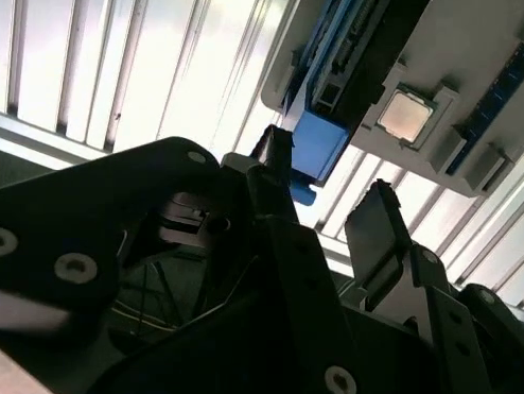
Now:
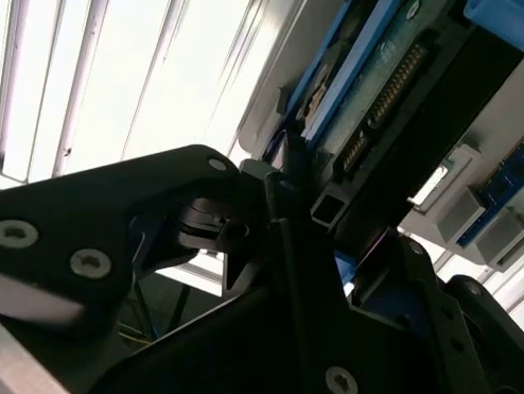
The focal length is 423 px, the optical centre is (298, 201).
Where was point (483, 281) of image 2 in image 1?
[473, 214]
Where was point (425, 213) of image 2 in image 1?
[418, 150]
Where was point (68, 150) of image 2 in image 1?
[118, 114]
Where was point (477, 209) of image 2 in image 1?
[460, 141]
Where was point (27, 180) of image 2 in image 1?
[84, 141]
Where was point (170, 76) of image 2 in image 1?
[201, 46]
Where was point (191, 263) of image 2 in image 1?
hidden
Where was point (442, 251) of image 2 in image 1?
[435, 186]
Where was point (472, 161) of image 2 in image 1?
[453, 102]
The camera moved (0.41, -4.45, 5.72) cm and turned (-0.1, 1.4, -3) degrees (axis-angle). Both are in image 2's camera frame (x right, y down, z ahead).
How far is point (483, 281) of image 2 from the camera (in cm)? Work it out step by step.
Match in image 1: (473, 214)
Lens distortion: small
Corrected for the turn = (473, 214) rotated by (0.1, -1.4, 3) degrees = (460, 222)
Parallax in y = 222 - 281 = -59 px
Pixels from centre = 222 - 201 = 21 px
Depth = (focal length * move down - pixels from centre * move ahead) / parallax = (423 * (-4.45) - 21 * 5.72) / (-59) = (-1882.35 - 120.12) / (-59) = -2002.47 / (-59) = 33.9 cm
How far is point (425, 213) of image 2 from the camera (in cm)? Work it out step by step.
Match in image 1: (418, 150)
Lens distortion: small
Corrected for the turn = (418, 150) rotated by (0.1, -1.4, 3) degrees = (409, 156)
Parallax in y = 156 - 213 = -57 px
Pixels from centre = 156 - 201 = -45 px
Depth = (focal length * move down - pixels from centre * move ahead) / parallax = (423 * (-4.45) - (-45) * 5.72) / (-57) = (-1882.35 - (-257.4)) / (-57) = -1624.95 / (-57) = 28.5 cm
